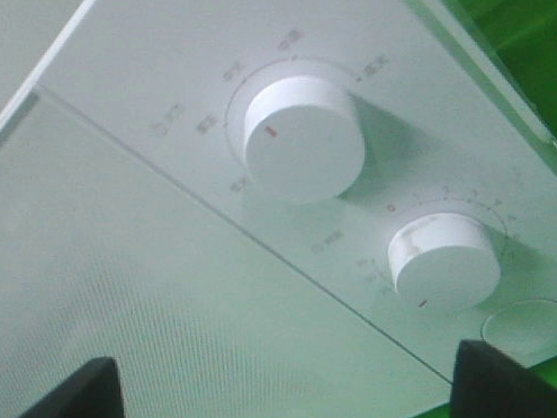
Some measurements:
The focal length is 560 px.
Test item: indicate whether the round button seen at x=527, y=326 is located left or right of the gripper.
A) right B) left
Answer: A
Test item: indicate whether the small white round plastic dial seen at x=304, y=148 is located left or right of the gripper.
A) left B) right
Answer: B
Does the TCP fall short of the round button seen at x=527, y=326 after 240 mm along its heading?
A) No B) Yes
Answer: A
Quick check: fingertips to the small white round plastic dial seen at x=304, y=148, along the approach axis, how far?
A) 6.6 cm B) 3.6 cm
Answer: A
